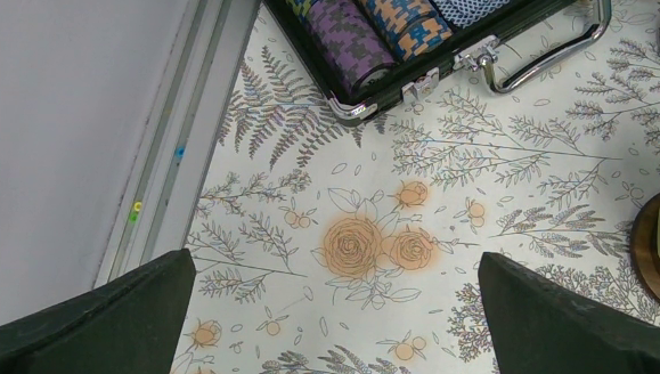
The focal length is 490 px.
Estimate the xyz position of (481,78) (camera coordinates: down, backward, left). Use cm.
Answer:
(-7.9, -35.8, -11.1)

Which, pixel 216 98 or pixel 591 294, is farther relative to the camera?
pixel 216 98

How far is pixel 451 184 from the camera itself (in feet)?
1.116

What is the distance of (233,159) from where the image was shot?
369 millimetres

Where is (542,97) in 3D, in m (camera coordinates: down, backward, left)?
(-0.064, -0.348, -0.152)

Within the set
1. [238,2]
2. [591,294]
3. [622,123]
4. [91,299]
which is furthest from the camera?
[238,2]

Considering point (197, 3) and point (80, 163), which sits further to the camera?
point (197, 3)

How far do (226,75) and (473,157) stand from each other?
207mm

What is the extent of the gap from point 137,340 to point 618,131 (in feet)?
1.113

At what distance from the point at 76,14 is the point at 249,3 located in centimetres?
13.9

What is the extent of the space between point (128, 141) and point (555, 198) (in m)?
0.341

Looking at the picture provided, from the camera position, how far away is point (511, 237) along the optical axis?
12.80 inches

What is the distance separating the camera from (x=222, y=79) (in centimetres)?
40.5

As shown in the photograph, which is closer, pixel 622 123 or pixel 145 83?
pixel 622 123

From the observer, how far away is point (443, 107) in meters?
0.356

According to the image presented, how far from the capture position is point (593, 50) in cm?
35.2

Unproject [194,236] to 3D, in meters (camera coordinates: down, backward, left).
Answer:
(0.036, -0.358, 0.099)

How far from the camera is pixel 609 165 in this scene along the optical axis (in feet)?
1.077

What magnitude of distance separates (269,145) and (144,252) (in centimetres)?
13.7

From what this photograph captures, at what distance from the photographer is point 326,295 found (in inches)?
13.08

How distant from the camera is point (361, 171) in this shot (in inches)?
13.87

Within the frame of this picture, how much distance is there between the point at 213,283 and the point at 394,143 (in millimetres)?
163

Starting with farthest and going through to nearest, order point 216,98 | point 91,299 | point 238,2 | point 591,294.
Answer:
point 238,2, point 216,98, point 591,294, point 91,299
